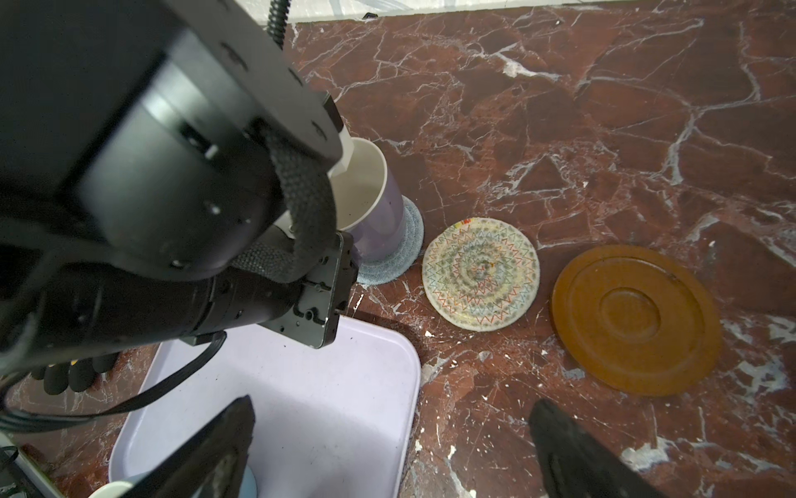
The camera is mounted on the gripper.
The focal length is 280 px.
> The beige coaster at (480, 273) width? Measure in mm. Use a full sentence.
The estimated width of the beige coaster at (480, 273) is 107 mm.
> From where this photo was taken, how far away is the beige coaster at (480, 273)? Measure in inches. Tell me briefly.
The depth of the beige coaster at (480, 273) is 10.6 in.
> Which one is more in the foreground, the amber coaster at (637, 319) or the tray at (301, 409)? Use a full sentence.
Between the amber coaster at (637, 319) and the tray at (301, 409), the one that comes first in depth is the amber coaster.
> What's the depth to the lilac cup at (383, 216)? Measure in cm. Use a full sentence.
Seen from the camera, the lilac cup at (383, 216) lies at a depth of 22.7 cm.
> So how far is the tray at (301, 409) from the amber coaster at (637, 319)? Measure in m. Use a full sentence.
The direct distance between the tray at (301, 409) and the amber coaster at (637, 319) works out to 0.302 m.
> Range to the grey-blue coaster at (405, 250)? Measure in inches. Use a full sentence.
Measured from the camera, the grey-blue coaster at (405, 250) is 11.7 in away.
